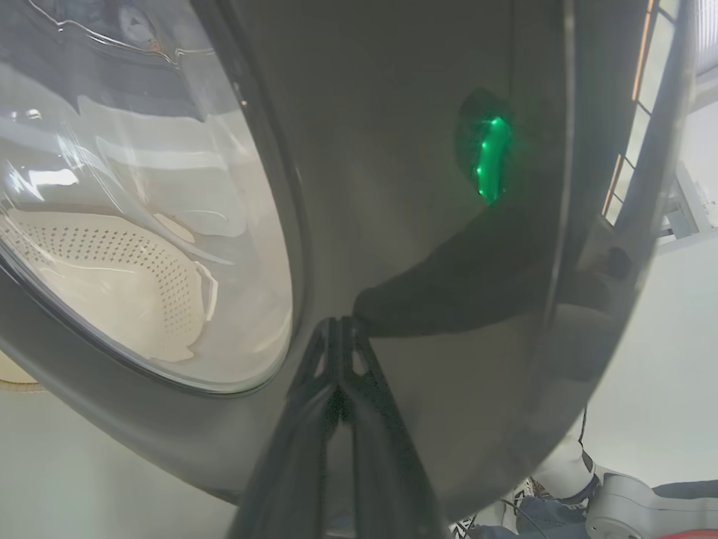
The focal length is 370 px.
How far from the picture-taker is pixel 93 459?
1.517ft

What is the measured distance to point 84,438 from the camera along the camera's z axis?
0.465 m

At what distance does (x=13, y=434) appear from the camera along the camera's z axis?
41.7 cm

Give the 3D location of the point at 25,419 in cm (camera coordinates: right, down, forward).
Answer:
(-41.2, 18.7, 43.0)

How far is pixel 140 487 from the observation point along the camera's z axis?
48.8cm

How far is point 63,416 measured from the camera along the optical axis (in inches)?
18.08

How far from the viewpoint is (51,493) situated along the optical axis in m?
0.422

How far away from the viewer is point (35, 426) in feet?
1.427

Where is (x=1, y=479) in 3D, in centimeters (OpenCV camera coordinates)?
(-41.5, 24.5, 39.6)

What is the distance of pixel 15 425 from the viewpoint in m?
0.421

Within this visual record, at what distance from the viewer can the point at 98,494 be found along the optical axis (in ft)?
1.486
